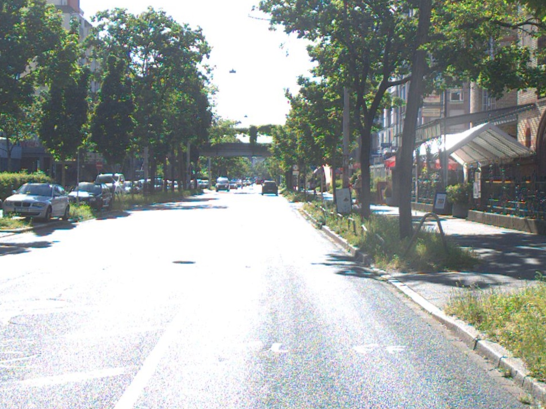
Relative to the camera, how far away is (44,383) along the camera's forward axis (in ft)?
22.7

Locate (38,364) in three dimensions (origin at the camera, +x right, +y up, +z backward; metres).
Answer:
(-1.98, -1.28, -7.78)

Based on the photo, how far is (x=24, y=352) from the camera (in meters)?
8.27

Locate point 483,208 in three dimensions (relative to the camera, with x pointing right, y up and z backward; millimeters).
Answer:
(6973, -121, -30148)

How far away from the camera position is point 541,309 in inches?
350

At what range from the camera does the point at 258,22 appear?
1201 inches

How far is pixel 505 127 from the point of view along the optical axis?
151 ft

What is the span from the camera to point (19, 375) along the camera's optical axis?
733cm

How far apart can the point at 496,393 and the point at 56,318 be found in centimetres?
536

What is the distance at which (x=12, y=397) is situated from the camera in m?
6.52

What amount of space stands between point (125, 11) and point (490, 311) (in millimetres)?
66838

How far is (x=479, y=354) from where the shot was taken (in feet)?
27.9

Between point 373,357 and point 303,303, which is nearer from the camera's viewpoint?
point 373,357

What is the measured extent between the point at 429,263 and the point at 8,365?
10.6 metres

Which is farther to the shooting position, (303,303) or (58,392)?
(303,303)

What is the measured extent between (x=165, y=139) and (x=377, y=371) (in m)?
71.1

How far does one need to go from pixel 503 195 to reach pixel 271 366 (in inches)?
833

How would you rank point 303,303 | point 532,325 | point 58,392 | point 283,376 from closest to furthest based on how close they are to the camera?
1. point 58,392
2. point 283,376
3. point 532,325
4. point 303,303

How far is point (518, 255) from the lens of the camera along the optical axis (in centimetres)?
1757

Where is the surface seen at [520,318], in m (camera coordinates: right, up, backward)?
(2.51, -1.10, -9.26)

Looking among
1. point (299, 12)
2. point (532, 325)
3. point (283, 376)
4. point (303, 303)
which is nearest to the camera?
point (283, 376)

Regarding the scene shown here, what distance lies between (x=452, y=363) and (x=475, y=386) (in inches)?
34.6

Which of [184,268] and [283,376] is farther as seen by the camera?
[184,268]
